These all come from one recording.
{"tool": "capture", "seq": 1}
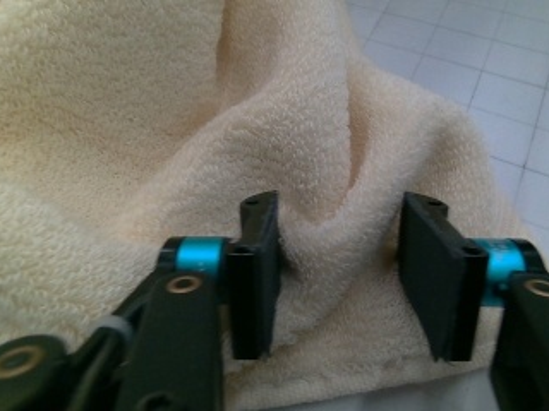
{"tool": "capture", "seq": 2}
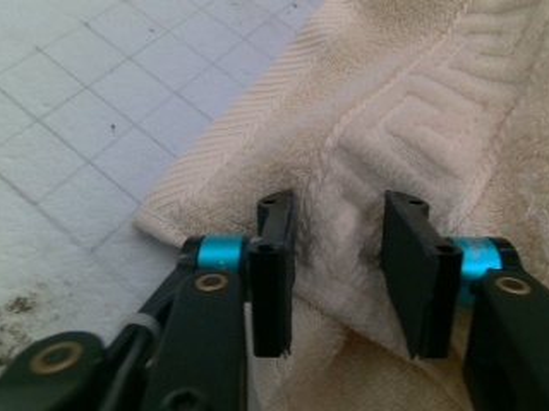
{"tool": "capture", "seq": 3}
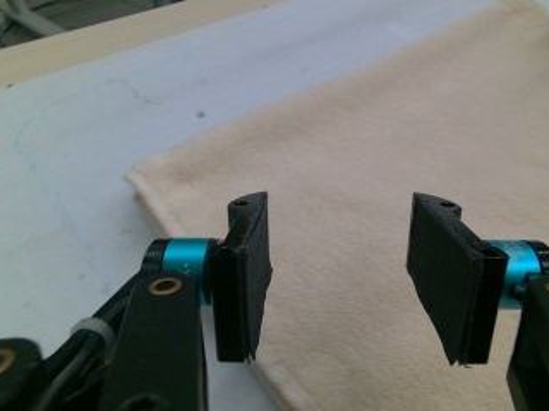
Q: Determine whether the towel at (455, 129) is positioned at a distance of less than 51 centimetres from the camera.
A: yes
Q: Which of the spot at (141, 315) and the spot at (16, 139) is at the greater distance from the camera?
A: the spot at (16, 139)
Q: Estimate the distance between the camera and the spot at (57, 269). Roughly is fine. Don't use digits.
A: seventeen centimetres
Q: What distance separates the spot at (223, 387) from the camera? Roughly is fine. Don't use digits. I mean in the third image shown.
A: fourteen centimetres
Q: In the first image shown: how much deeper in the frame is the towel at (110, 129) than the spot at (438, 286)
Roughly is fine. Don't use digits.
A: six centimetres
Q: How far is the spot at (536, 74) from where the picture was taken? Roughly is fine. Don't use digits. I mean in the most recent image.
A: twenty-seven centimetres
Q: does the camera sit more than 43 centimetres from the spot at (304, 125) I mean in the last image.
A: no
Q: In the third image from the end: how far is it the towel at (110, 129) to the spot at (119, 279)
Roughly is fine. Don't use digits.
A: six centimetres
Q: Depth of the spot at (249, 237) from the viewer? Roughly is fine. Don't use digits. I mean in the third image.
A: eight centimetres
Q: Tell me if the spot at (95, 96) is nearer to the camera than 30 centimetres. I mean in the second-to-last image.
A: yes
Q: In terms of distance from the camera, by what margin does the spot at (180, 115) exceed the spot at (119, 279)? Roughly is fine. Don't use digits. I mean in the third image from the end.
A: five centimetres
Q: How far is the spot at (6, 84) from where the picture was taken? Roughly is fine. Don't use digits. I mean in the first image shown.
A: twelve centimetres
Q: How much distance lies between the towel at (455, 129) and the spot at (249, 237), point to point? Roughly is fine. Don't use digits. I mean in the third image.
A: twenty centimetres
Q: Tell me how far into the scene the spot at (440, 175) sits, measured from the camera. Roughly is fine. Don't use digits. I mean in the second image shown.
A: thirteen centimetres
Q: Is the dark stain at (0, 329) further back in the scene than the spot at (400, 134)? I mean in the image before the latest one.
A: no
